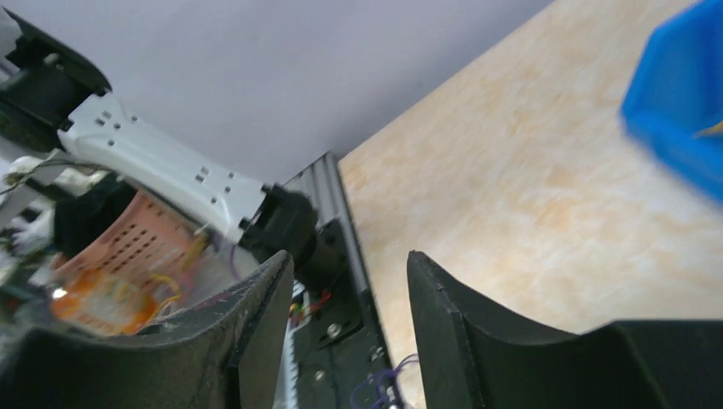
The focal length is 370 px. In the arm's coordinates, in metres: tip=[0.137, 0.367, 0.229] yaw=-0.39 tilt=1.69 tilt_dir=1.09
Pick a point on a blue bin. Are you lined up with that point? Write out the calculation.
Blue bin: at (673, 98)
Going straight down, the gripper lands: below the picture
Gap right in the picture ≈ 0.210 m
Gap up in the picture ≈ 0.189 m
Picture right, in the arm's axes = (cos(yaw), sin(yaw)) = (cos(-0.39), sin(-0.39)) = (0.925, -0.380)
Picture up, in the arm's axes = (-sin(yaw), cos(yaw)) = (0.380, 0.925)
Move = gap right * picture right + gap up * picture up = 0.210 * (0.925, -0.380) + 0.189 * (0.380, 0.925) = (0.266, 0.095) m
Goal = tip + move = (0.137, 0.367) + (0.266, 0.095) = (0.403, 0.462) m
Distance to move = sqrt(0.266^2 + 0.095^2) = 0.282 m
Lined up (within 0.02 m)? 0.282 >= 0.02, so no
